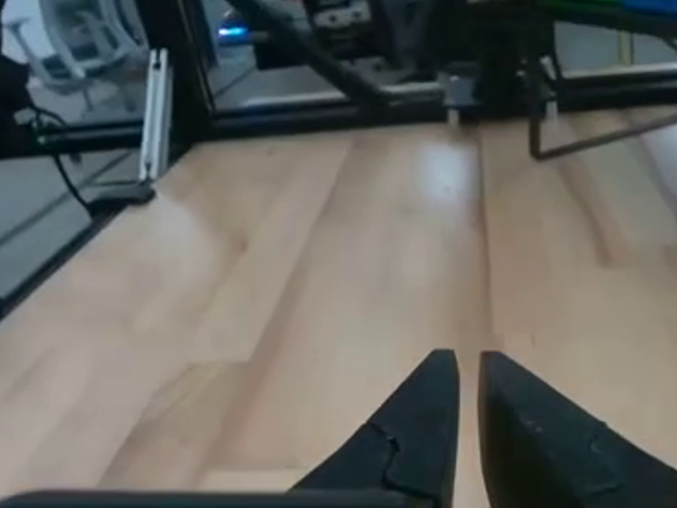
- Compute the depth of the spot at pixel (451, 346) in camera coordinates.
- It's about 0.327 metres away.
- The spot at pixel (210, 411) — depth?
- 0.318 metres from the camera.
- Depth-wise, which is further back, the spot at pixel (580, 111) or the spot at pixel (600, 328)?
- The spot at pixel (580, 111) is the more distant one.
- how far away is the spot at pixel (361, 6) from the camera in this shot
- Its depth is about 0.468 metres.
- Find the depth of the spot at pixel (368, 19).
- About 0.465 metres from the camera.
